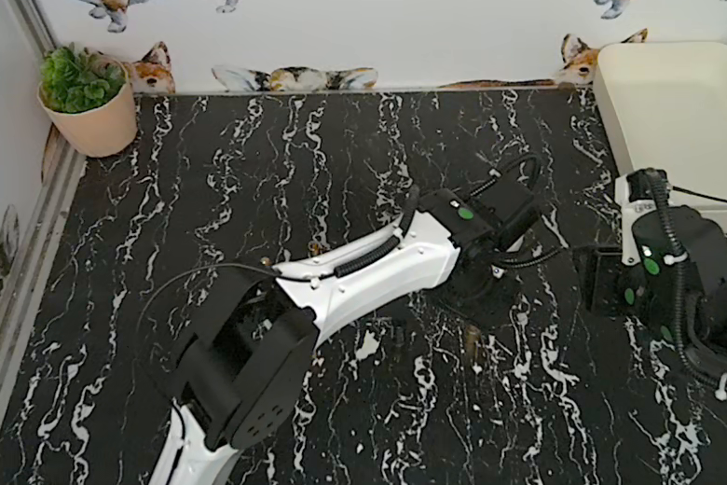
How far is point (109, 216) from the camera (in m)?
1.082
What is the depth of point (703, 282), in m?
0.554
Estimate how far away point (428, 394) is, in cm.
89.5
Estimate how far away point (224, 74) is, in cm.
125.2
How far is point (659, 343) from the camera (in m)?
0.935
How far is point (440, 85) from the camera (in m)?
1.286
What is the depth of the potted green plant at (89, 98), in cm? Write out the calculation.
Edge pixels: (50, 118), (128, 78)
Physical size ≈ 13.0 cm
Size in the image = √((128 − 50)² + (118 − 78)²) = 88 px
Focal length ≈ 700 px
Depth = focal length × physical size / size in the image = 700 × 13.0 / 88 = 103.4 cm
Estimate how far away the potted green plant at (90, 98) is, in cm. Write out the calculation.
Edge pixels: (63, 45), (116, 151)
Physical size ≈ 18.2 cm
Size in the image = √((116 − 63)² + (151 − 45)²) = 119 px
Depth = focal length × physical size / size in the image = 700 × 18.2 / 119 = 107.1 cm
